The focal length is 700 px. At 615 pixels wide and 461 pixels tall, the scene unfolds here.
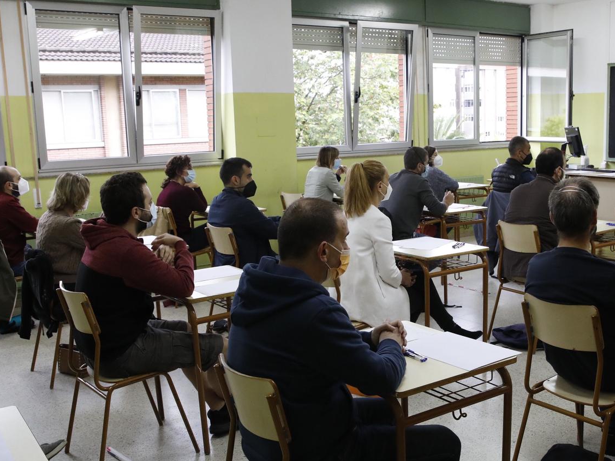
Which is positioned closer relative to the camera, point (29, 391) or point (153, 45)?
point (29, 391)

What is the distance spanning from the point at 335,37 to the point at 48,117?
10.3 feet

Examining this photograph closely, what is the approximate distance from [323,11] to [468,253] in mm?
4263

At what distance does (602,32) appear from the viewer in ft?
27.6

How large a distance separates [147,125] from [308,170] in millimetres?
1729

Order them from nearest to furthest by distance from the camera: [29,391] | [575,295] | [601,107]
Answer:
[575,295]
[29,391]
[601,107]

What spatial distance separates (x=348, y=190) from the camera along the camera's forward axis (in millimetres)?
3648

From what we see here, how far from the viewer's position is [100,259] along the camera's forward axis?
2.98 m

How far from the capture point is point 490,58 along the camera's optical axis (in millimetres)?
8991

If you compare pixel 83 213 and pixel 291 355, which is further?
pixel 83 213

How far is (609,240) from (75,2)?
4889 millimetres

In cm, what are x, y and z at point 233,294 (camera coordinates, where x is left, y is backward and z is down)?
(33, -326, 29)

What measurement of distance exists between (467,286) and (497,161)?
10.8 ft

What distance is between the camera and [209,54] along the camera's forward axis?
7.09 m

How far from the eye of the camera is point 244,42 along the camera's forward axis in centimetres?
688

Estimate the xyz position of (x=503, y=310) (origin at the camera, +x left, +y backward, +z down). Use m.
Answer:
(-1.54, -5.31, 0.62)

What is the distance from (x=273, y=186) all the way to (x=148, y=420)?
12.6 ft

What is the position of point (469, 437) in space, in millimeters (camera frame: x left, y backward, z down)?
(-762, -3188, 972)

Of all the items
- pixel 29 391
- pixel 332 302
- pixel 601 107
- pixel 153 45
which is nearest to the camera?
pixel 332 302

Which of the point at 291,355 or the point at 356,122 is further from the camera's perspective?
the point at 356,122

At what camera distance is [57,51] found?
21.2ft

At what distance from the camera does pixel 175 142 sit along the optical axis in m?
7.04

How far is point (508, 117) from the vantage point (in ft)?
30.9
